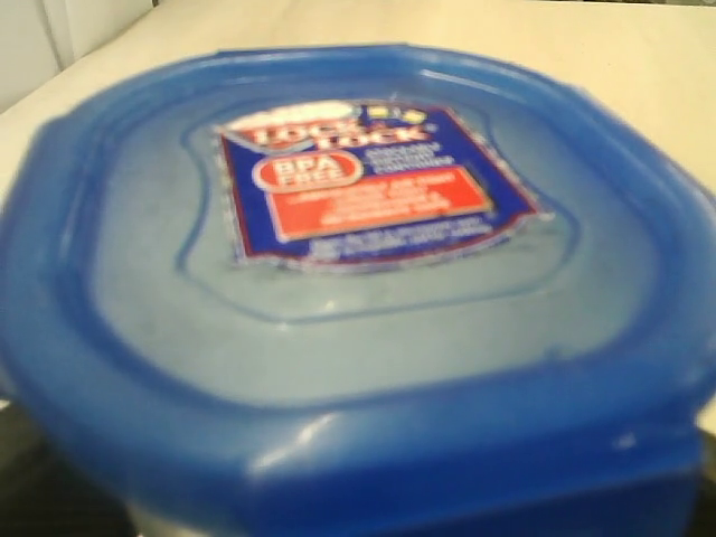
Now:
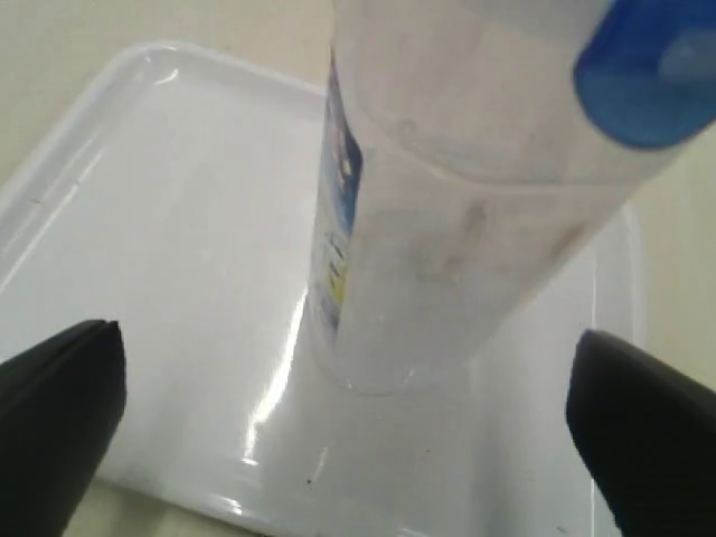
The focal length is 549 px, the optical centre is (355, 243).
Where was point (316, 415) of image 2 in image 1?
out of view
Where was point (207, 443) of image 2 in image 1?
out of view
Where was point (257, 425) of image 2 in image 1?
out of view
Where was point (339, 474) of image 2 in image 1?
out of view
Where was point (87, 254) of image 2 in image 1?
out of view
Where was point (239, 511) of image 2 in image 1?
out of view
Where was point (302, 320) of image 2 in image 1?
out of view
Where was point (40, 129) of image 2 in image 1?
out of view
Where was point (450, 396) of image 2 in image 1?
out of view
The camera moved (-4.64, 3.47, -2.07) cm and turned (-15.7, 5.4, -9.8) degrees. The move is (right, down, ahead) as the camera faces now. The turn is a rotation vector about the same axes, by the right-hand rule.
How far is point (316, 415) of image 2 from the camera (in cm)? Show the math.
Same point in image 1: out of view, so can't triangulate
Depth ≈ 20.0 cm
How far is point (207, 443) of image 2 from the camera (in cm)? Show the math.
Same point in image 1: out of view, so can't triangulate
Depth ≈ 18.9 cm
